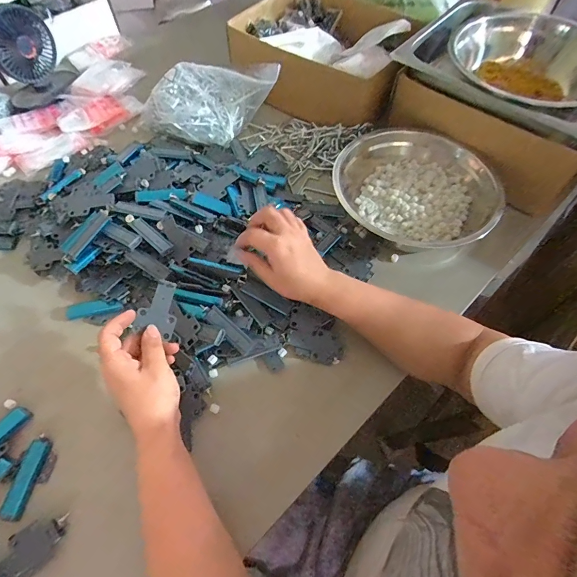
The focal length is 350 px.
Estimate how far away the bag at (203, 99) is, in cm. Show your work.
Opposite edges: (141, 118), (280, 65)
Physical size ≈ 27.6 cm
Apparent size = √((280 − 141)² + (118 − 65)²) = 149 px
Distance = focal length × physical size ÷ apparent size = 350 × 27.6 ÷ 149 = 64.8 cm
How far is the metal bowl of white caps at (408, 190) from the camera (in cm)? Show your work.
Opposite edges: (333, 187), (503, 188)
Physical size ≈ 27.1 cm
Apparent size = √((503 − 333)² + (188 − 187)²) = 170 px
Distance = focal length × physical size ÷ apparent size = 350 × 27.1 ÷ 170 = 55.8 cm
